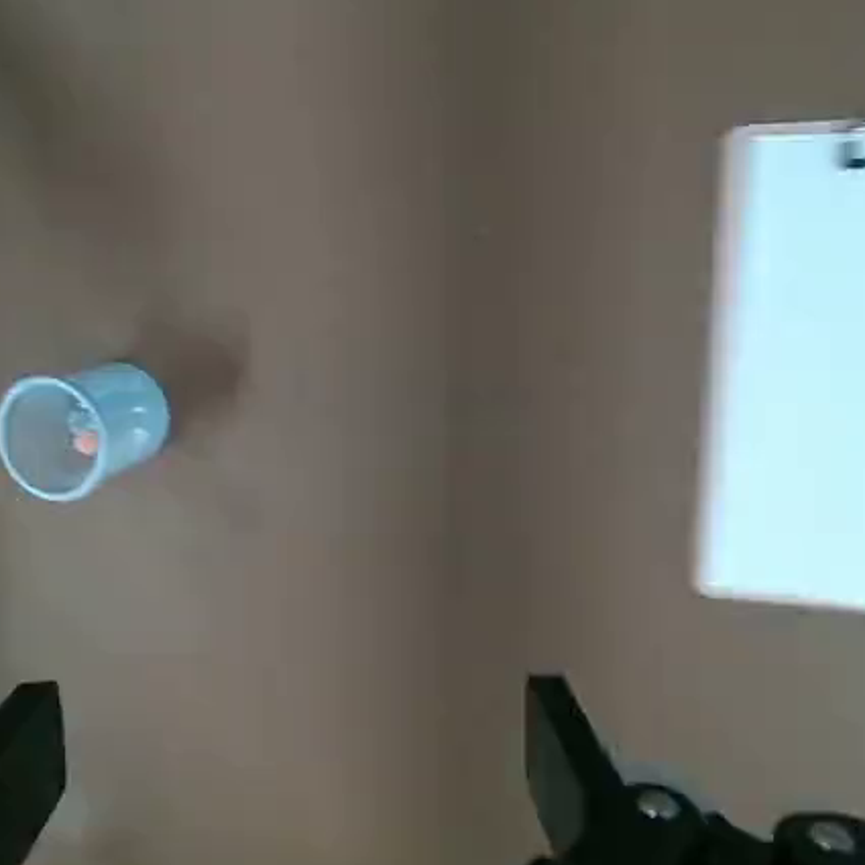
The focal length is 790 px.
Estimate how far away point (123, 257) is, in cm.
61.7
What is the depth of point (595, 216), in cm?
51.6
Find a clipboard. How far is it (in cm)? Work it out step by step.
Location: (861, 365)
Opposite edges: (843, 121), (843, 609)
Span in pixels = 609 - 121 = 488 px
True span ≈ 31.1 cm
Distance = focal length × true span / span in pixels = 790 × 31.1 / 488 = 50.3 cm
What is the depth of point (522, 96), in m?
0.514
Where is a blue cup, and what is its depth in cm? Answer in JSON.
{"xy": [80, 430], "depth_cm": 60.3}
